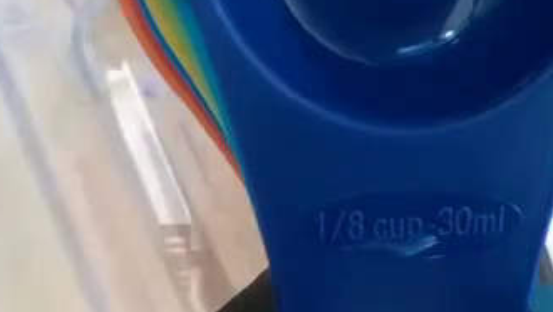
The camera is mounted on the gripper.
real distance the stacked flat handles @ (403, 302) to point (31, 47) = 24.1 cm
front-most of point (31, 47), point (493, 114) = point (493, 114)
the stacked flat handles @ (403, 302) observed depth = 7.0 cm
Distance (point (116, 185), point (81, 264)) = 3.9 cm
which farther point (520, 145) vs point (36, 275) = point (36, 275)
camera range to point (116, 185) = 25.9 cm
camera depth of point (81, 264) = 25.4 cm
